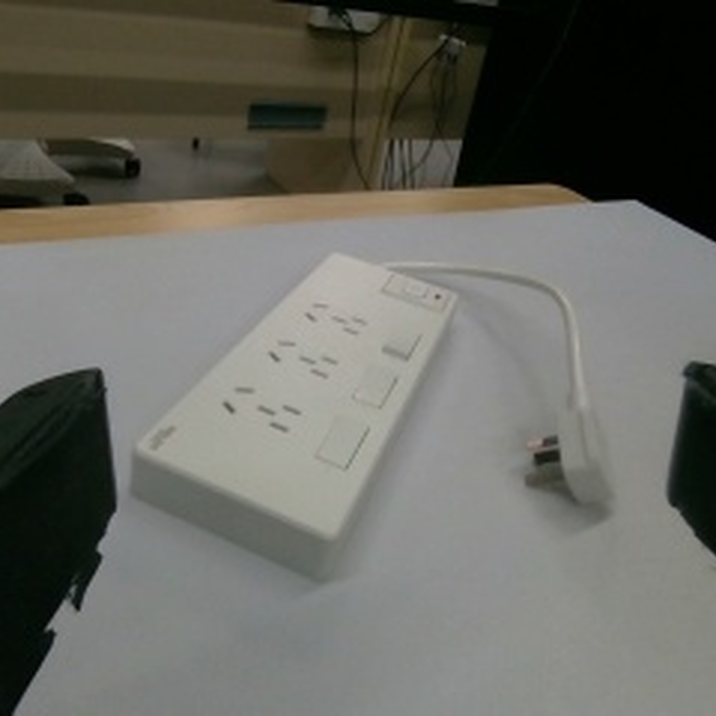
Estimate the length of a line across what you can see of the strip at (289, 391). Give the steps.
Physical size ≈ 8.6 cm
Edges: (220, 359), (390, 439)
Size in the image = √((390 - 220)² + (439 - 359)²) = 188 px
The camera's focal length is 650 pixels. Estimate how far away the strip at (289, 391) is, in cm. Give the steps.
Distance = focal length · physical size / size in the image = 650 · 8.6 / 188 = 29.7 cm
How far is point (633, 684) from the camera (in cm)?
22.8
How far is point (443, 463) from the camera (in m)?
0.305
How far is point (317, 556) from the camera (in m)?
0.234
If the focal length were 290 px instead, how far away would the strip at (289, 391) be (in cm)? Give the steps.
Distance = focal length · physical size / size in the image = 290 · 8.6 / 188 = 13.3 cm
